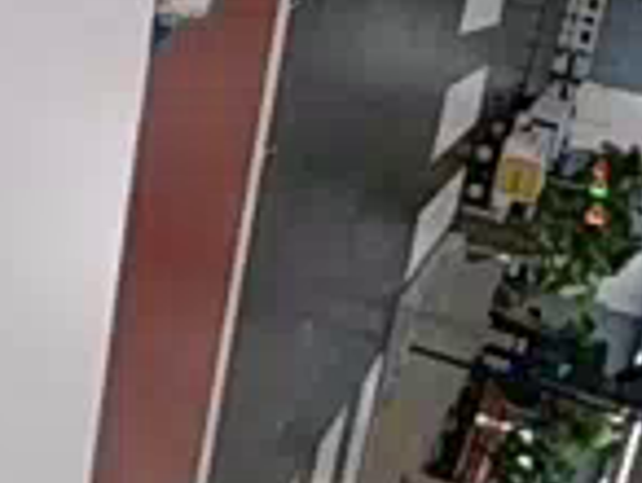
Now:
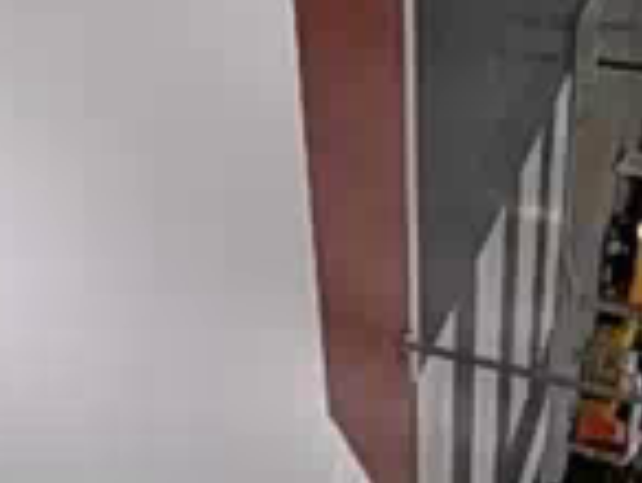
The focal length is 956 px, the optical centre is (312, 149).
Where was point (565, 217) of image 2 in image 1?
out of view
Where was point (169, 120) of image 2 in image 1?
out of view
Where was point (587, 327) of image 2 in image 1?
out of view
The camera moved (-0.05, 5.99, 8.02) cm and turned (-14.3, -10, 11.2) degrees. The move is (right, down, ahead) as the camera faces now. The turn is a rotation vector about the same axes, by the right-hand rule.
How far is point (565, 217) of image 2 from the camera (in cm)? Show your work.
In image 1: out of view, so can't triangulate
Depth ≈ 716.2 cm
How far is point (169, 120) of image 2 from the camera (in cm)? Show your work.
In image 1: out of view, so can't triangulate
Depth ≈ 44.8 cm
